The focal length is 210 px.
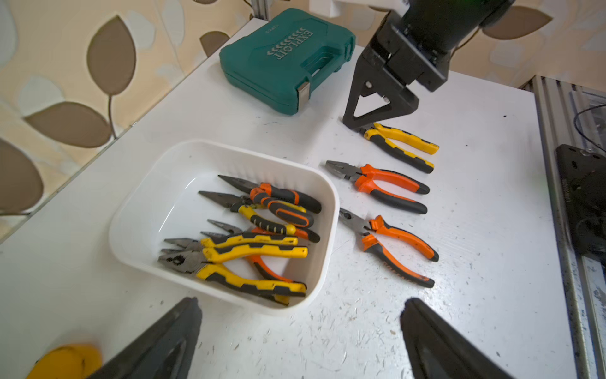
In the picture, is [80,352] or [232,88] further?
[232,88]

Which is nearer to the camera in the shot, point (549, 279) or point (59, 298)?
point (59, 298)

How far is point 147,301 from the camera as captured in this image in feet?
0.839

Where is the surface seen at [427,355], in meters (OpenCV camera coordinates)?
(0.047, 0.059, 0.079)

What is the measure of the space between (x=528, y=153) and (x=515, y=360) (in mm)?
321

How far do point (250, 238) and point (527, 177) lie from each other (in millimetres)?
454

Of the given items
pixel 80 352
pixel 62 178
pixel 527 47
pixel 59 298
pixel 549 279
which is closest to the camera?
pixel 80 352

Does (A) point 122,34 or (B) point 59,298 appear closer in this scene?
(B) point 59,298

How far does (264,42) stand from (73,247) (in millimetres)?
446

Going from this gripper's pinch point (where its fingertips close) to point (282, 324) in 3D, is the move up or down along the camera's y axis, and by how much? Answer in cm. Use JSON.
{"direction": "down", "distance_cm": 10.0}

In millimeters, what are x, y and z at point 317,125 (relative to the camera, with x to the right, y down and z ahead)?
(29, -108, 399)

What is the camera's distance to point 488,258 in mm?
287

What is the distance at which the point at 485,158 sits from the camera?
1.212 ft

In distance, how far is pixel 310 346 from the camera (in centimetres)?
23.7

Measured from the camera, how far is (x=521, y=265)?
28.3 centimetres

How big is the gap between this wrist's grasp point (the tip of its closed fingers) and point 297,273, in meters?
0.184

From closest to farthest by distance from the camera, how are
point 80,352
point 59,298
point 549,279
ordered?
1. point 80,352
2. point 59,298
3. point 549,279

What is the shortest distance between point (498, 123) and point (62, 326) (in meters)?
0.727

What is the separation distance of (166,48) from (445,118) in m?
0.574

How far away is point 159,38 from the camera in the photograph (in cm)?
41.1

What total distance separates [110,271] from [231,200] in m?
0.170

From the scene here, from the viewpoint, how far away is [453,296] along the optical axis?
264 mm

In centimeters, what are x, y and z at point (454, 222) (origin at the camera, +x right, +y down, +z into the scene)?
(22.3, 4.9, 31.2)

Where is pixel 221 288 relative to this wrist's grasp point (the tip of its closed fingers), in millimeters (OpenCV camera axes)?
(-92, 56, 143)

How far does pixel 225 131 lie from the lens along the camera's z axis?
1.278 feet

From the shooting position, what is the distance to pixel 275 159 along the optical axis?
0.286m

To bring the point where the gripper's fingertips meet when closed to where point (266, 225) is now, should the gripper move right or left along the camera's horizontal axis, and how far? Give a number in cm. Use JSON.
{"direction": "left", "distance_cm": 4.5}
